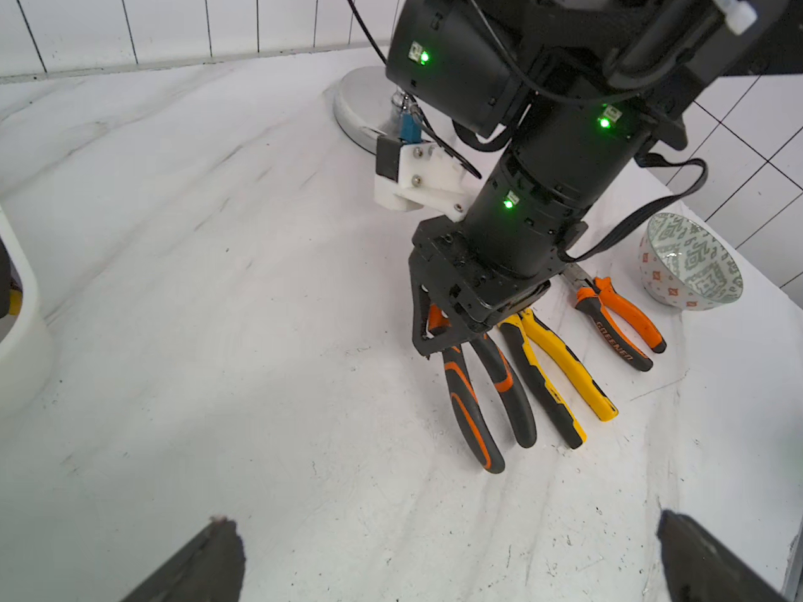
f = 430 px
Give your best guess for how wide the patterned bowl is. That'd be about 12.5 centimetres.
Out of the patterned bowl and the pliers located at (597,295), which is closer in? The pliers, it seems.
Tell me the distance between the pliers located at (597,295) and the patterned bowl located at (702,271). Around 16.9 centimetres.
